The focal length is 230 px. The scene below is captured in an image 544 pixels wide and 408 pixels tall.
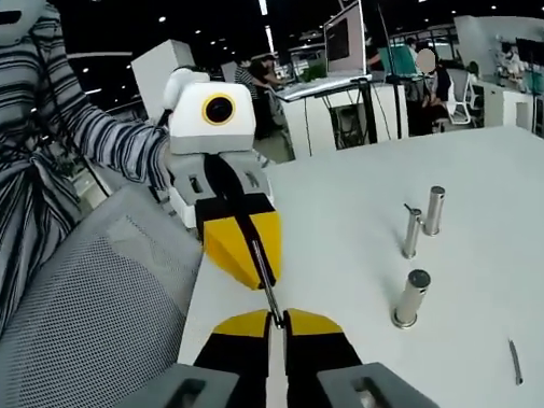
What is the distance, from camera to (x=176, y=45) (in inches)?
132.90

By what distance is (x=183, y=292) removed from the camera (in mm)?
285

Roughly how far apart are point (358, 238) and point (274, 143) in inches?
127.83

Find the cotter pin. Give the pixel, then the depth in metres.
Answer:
(263,267), 0.119 metres

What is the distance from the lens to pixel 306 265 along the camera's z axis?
0.891 ft

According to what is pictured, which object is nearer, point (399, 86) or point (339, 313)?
point (339, 313)

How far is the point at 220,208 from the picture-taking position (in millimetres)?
147

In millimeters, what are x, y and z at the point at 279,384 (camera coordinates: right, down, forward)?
(8, 157, 152)

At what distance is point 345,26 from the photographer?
538 millimetres

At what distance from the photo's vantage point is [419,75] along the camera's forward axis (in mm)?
1270

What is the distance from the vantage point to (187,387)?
4.5 cm

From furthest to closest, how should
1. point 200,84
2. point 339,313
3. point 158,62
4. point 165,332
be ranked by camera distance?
point 158,62 → point 165,332 → point 339,313 → point 200,84

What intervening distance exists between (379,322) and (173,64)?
4715 mm

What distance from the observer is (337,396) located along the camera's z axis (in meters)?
0.041

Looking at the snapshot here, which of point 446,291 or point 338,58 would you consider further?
point 338,58

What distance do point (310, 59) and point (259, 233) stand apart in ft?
16.351

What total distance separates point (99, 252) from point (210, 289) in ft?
0.499

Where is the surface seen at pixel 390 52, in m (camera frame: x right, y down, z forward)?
(0.909, -1.158, 1.274)
